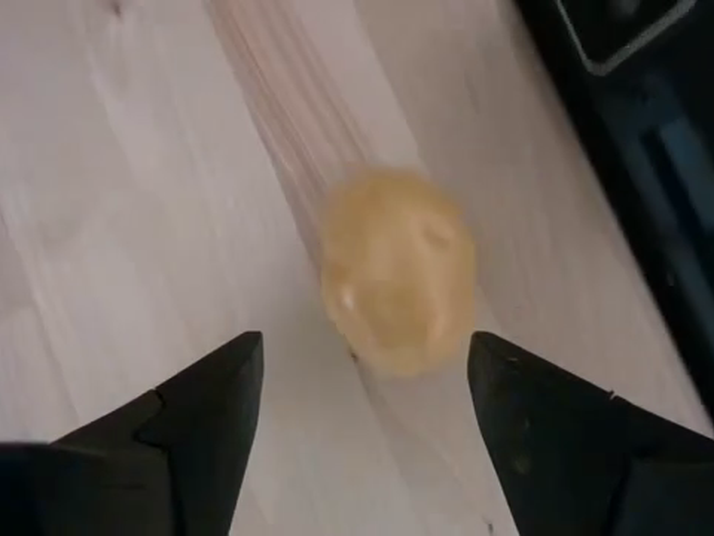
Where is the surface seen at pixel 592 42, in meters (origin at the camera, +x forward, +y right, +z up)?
(0.140, 0.066, 0.063)

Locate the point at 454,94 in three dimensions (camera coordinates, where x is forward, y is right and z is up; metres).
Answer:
(0.150, 0.029, 0.053)

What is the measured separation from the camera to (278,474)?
13.6 cm

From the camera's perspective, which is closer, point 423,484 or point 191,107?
point 423,484

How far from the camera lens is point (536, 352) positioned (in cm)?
13.7

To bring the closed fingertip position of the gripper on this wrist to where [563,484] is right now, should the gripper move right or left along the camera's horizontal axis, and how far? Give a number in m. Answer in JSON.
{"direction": "right", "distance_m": 0.027}

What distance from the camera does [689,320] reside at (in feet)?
0.448

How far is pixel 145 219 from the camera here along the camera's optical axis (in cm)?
15.2

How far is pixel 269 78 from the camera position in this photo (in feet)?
0.514

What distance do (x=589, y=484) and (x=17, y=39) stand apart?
20.7 centimetres

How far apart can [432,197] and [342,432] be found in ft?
0.237

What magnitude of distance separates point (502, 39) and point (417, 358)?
0.100m

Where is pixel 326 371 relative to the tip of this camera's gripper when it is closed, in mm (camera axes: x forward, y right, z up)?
(30, -12, -10)

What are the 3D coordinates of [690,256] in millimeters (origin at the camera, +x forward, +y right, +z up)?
(137, 91, 3)

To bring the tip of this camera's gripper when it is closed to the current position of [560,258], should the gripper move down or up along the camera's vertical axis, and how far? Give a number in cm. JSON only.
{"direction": "up", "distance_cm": 2.3}

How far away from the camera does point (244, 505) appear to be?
0.136m

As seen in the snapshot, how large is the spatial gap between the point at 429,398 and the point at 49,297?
124mm

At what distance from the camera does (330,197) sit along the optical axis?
5.89 inches

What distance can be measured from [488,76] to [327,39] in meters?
0.052

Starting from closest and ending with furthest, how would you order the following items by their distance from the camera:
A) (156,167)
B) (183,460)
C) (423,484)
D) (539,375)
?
1. (183,460)
2. (539,375)
3. (423,484)
4. (156,167)

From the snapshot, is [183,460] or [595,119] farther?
[595,119]

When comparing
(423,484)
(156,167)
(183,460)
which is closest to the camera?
(183,460)

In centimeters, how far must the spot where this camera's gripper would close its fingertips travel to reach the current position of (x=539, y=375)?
3.9

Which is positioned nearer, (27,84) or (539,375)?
(539,375)

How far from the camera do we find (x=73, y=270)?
150 mm

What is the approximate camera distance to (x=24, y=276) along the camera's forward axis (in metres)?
0.152

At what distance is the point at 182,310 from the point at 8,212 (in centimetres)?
7.4
